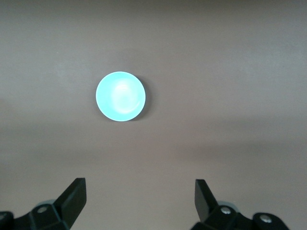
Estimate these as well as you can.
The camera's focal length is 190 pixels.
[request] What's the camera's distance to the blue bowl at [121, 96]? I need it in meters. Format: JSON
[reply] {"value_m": 0.481}
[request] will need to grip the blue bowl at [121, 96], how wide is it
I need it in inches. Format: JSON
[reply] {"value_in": 4.9}
